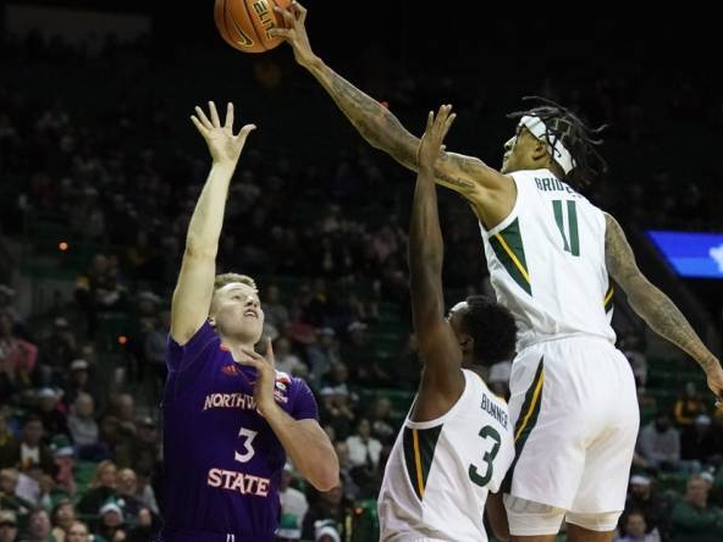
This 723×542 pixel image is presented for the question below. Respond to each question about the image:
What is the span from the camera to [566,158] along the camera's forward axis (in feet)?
23.4

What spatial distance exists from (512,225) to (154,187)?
1650 cm

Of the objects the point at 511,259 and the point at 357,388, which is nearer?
the point at 511,259

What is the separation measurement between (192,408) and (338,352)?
43.8 feet

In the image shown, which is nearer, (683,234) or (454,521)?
(454,521)

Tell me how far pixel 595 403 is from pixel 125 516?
776 centimetres

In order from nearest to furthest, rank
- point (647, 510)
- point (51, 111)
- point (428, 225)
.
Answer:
point (428, 225)
point (647, 510)
point (51, 111)

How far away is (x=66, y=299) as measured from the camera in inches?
787

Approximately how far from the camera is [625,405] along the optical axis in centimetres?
660

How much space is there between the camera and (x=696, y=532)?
604 inches

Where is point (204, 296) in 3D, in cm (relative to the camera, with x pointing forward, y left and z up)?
(577, 56, -9)

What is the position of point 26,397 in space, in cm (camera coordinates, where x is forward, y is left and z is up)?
(1600, 331, -125)

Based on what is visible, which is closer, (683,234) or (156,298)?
(156,298)

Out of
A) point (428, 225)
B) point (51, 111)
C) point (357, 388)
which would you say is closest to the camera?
point (428, 225)

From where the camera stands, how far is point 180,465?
5.70 meters

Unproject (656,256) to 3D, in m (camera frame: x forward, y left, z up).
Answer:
(24.99, -4.59, 0.22)

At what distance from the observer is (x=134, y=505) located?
13.7 metres

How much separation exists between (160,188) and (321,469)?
1739 cm

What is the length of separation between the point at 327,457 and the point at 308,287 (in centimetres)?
1443

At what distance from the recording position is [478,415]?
19.9 ft

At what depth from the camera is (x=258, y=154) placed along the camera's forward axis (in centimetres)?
2500

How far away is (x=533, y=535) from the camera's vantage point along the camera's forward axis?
6.51 meters

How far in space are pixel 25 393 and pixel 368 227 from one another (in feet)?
28.8
